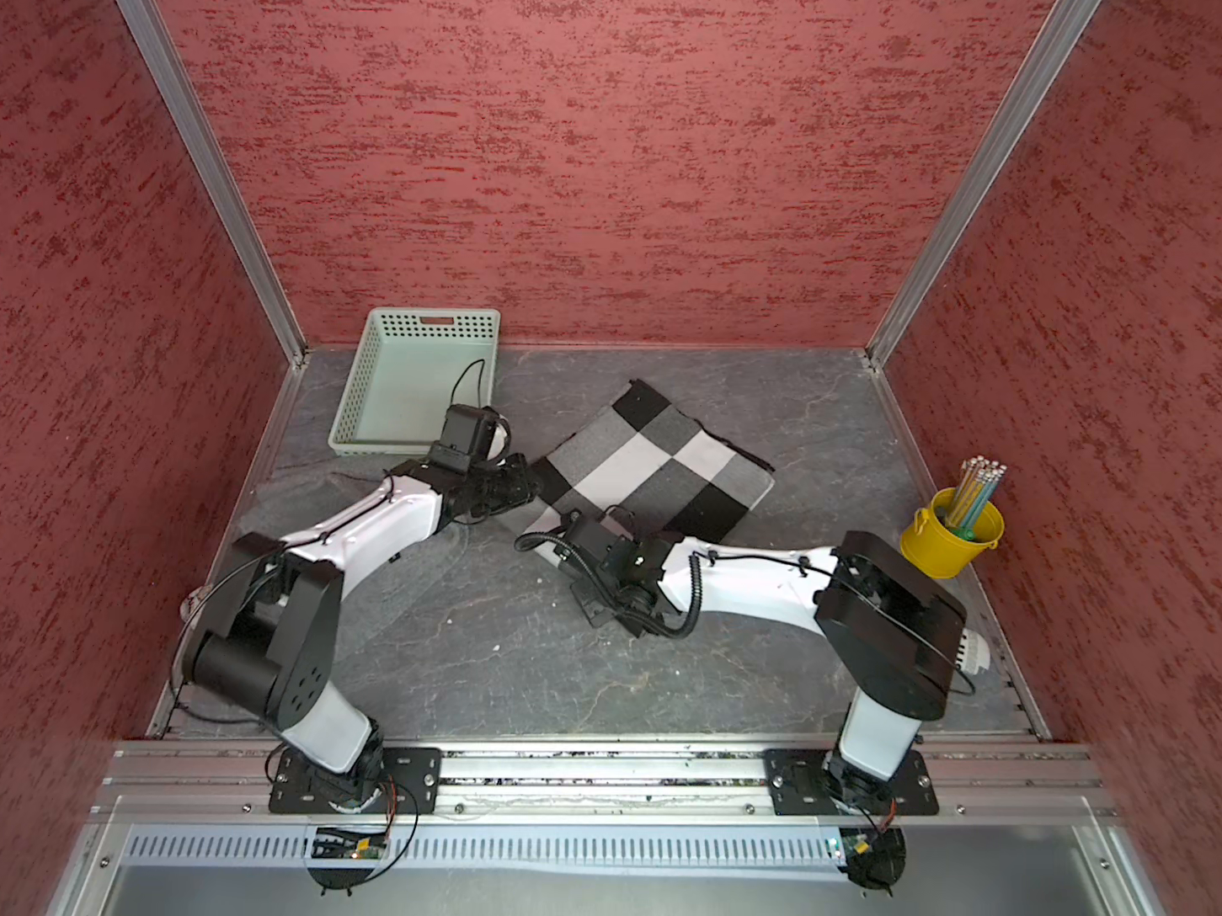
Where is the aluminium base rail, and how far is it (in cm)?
(135, 782), 76.8 cm
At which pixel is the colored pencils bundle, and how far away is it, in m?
(978, 478), 0.848 m
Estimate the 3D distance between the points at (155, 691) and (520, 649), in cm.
51.3
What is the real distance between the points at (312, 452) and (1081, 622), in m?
1.164
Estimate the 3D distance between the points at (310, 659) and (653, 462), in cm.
68.9
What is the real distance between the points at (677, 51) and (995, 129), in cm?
49.9
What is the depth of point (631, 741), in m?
0.804
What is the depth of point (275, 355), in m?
1.215
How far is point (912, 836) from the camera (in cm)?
74.8
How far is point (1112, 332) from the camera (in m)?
0.745
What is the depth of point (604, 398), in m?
1.158
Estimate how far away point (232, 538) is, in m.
1.022
